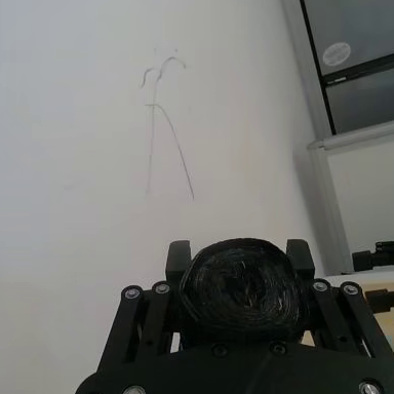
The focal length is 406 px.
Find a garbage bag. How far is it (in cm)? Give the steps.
Location: (238, 296)
Opposite edges: (180, 294), (304, 287)
Size in the image = √((304 - 180)² + (294 - 287)²) = 124 px
Real size ≈ 4.5 cm
Distance = focal length × real size / size in the image = 406 × 4.5 / 124 = 14.7 cm
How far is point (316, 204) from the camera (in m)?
1.109
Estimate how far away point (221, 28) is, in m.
0.664
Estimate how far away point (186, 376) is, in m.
0.114
